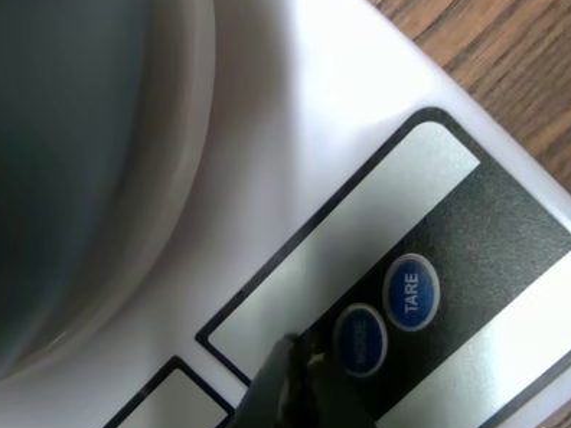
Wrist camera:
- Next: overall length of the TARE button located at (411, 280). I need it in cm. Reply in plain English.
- The real-world length of the TARE button located at (411, 280) comes to approximately 1.6 centimeters.
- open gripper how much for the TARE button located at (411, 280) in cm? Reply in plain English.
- The span of the TARE button located at (411, 280) from edge to edge is 1.1 centimeters.
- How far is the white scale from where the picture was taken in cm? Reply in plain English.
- The white scale sits 9.2 centimeters from the camera.
